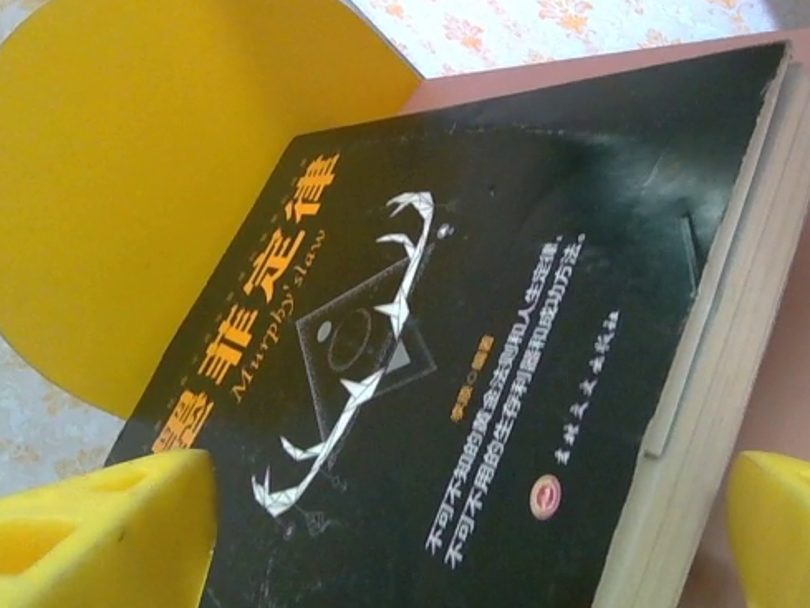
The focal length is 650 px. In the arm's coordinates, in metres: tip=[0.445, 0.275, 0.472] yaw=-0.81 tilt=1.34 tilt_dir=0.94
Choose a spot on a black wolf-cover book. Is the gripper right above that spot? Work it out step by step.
Black wolf-cover book: at (416, 366)
Spot straight below the gripper: (532, 517)
Gap right in the picture ≈ -0.026 m
Gap up in the picture ≈ 0.040 m
Picture right, in the arm's axes = (cos(yaw), sin(yaw)) = (cos(-0.81), sin(-0.81)) = (0.689, -0.724)
Picture up, in the arm's axes = (-sin(yaw), cos(yaw)) = (0.724, 0.689)
Move = gap right × picture right + gap up × picture up = -0.026 × (0.689, -0.724) + 0.040 × (0.724, 0.689) = (0.011, 0.046) m
Goal = tip + move = (0.445, 0.275) + (0.011, 0.046) = (0.456, 0.321) m
Distance to move = √(0.011² + 0.046²) = 0.047 m
Lined up (within 0.02 m)? 0.047 ≥ 0.02, so no
